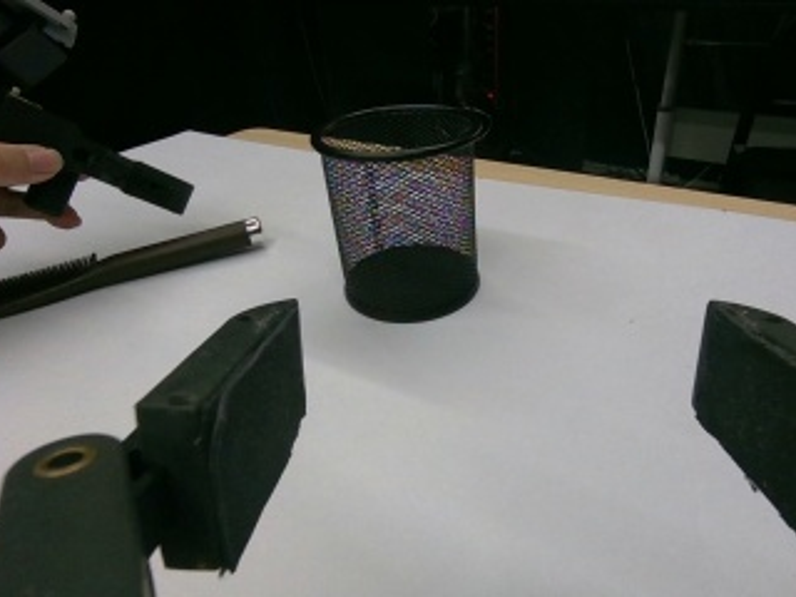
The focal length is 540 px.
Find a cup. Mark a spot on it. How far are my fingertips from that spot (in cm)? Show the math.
Where the fingertips would meet: at (494, 329), depth ≈ 11.2 cm
Cup: at (384, 205), depth ≈ 26.6 cm
Ahead = object depth - fingertip depth = 26.6 - 11.2 = 15.4 cm
Right of the fingertips ≈ -4.2 cm
Down from the fingertips ≈ -5.2 cm
Straight-line distance = sqrt(ahead^2 + right^2 + down^2) = sqrt(15.4^2 + (-4.2)^2 + (-5.2)^2) = 16.8 cm
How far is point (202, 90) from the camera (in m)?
1.490
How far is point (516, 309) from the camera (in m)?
0.311
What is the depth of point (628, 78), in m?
1.850
